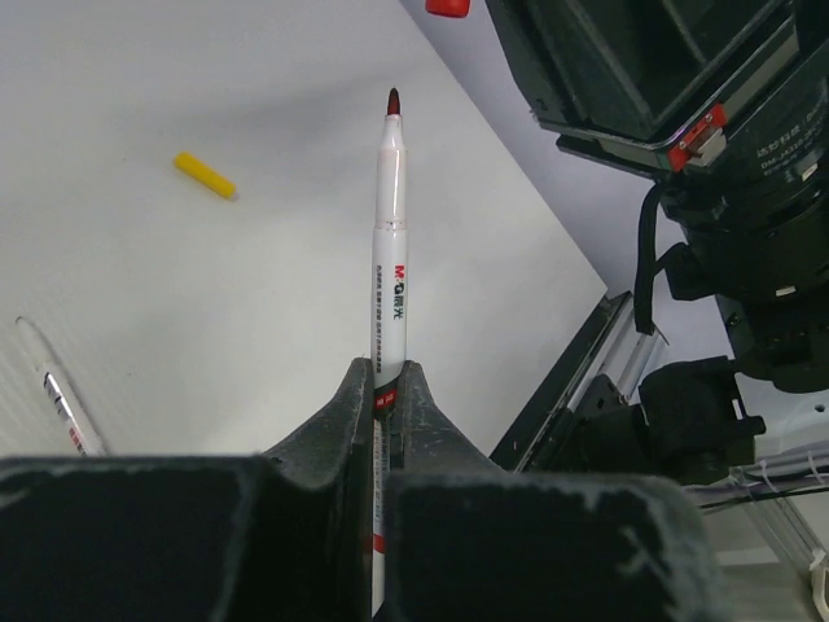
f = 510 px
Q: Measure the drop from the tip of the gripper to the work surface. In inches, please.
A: 7
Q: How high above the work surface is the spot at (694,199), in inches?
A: 10
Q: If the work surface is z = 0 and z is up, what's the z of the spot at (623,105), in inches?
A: 10
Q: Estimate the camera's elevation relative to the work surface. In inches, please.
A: 11
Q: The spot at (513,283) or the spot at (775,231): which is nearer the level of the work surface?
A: spot at (513,283)
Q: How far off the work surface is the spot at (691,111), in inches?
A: 10
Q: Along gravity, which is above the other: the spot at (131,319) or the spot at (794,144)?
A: spot at (794,144)
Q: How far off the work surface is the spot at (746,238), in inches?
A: 10
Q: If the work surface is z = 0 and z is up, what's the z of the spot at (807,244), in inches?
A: 10
